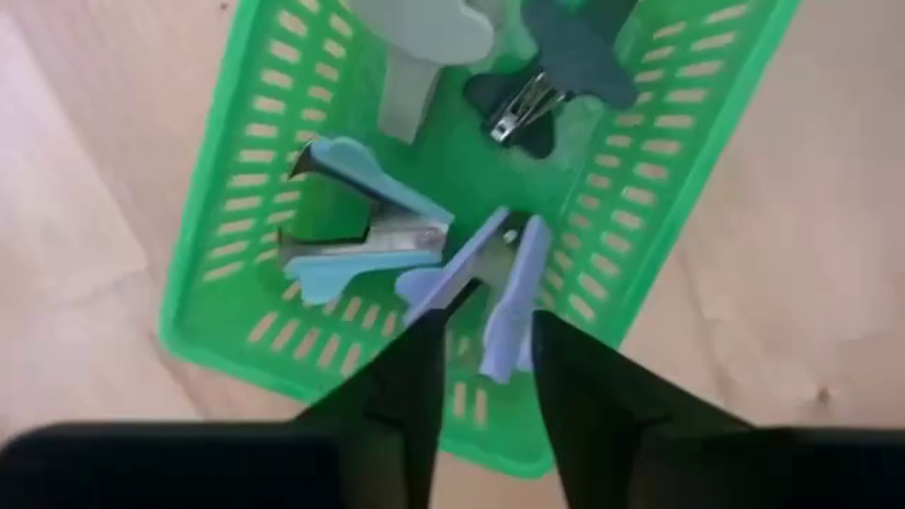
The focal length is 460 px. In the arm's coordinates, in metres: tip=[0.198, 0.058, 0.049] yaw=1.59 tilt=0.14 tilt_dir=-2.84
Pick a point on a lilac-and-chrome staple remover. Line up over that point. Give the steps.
Lilac-and-chrome staple remover: pixel (501, 256)
Spot straight below the gripper: (488, 284)
Gap right in the image ≈ 0.003 m
Gap up in the image ≈ 0.009 m
Image right, in the arm's axes = (cos(yaw), sin(yaw)) = (cos(1.59), sin(1.59)) = (-0.019, 1.000)
Image up, in the arm's axes = (-sin(yaw), cos(yaw)) = (-1.000, -0.019)
Move = gap right * image right + gap up * image up = 0.003 * (-0.019, 1.000) + 0.009 * (-1.000, -0.019) = (-0.009, 0.003) m
New position = tip + move = (0.198, 0.058) + (-0.009, 0.003) = (0.189, 0.061) m
Length of the move = sqrt((-0.009)^2 + 0.003^2) = 0.009 m
Lined up already (within 0.02 m)? 0.009 < 0.02, so yes
